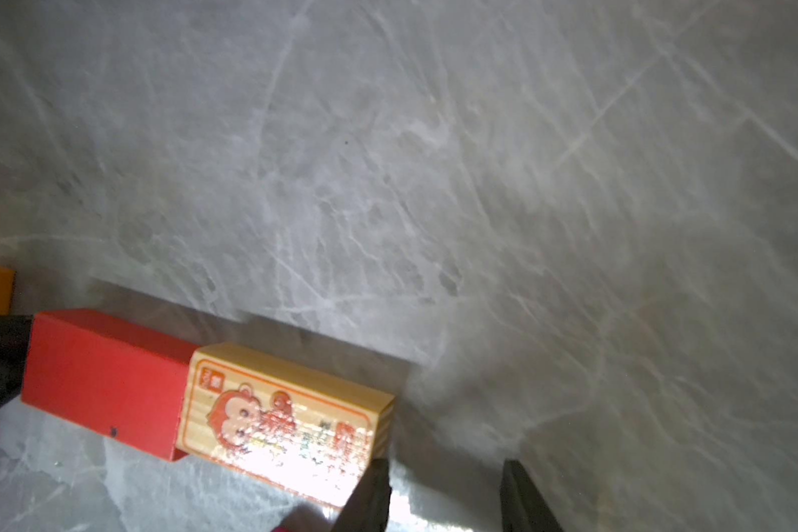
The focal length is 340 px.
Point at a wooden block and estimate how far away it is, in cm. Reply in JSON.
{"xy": [290, 424], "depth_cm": 9.6}
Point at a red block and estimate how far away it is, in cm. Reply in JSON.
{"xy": [106, 370], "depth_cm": 10.5}
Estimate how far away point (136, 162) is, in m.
0.12
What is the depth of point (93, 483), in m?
0.12
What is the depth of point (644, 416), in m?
0.10
